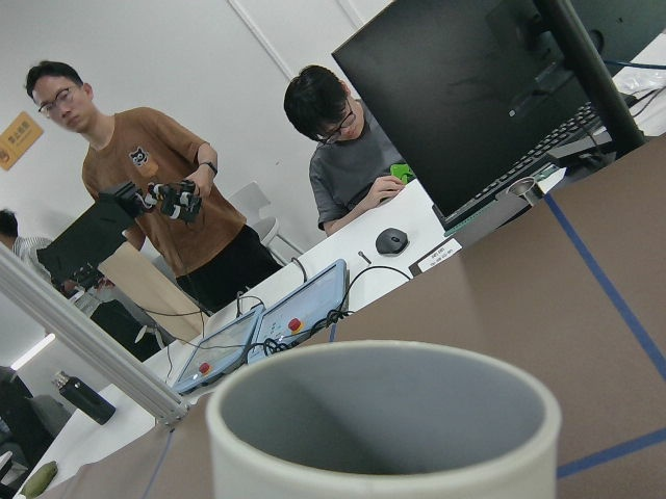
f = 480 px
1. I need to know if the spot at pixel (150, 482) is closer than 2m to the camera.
Yes.
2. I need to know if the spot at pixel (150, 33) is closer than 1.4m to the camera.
No.
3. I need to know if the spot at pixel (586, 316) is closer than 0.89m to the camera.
Yes.
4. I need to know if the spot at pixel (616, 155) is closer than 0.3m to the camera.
No.
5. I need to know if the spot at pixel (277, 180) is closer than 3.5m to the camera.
Yes.
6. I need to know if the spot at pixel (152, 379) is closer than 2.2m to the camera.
Yes.
